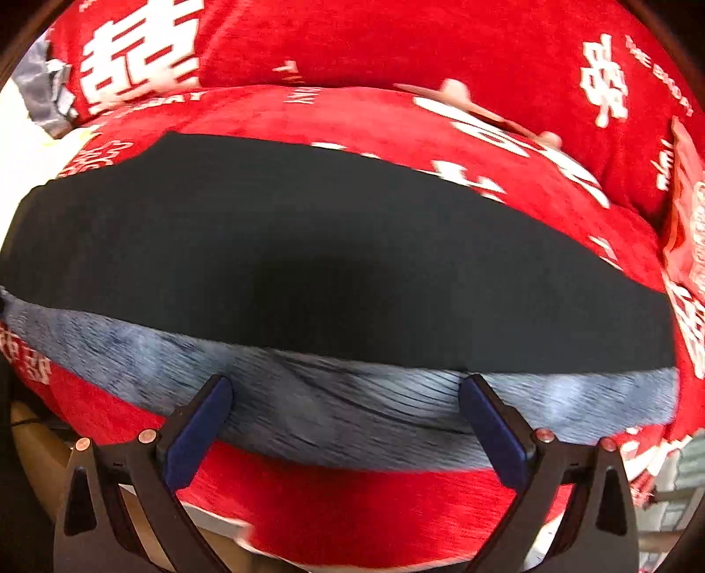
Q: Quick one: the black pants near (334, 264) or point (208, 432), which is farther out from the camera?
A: The farther one is the black pants near (334, 264).
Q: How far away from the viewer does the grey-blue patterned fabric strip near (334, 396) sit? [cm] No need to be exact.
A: 11 cm.
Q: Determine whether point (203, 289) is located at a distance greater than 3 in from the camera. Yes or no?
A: Yes.
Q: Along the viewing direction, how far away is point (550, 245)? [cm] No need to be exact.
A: Its depth is about 14 cm.
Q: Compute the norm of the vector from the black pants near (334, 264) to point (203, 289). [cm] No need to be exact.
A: Roughly 6 cm in a straight line.
